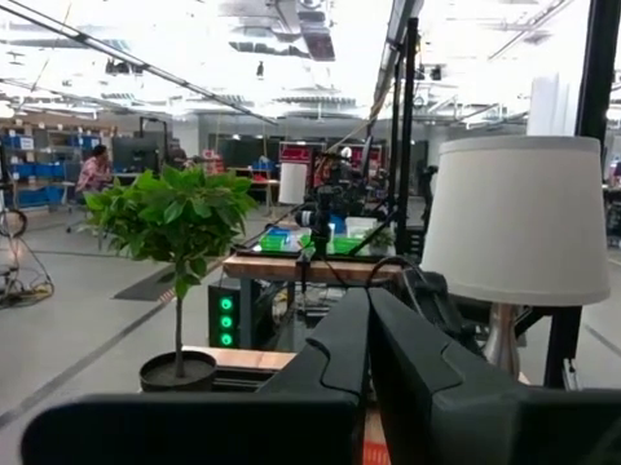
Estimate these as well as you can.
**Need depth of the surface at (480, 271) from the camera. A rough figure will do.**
0.5 m

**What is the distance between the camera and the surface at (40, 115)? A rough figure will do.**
5.5 m

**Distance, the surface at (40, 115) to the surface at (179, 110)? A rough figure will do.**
1.7 m

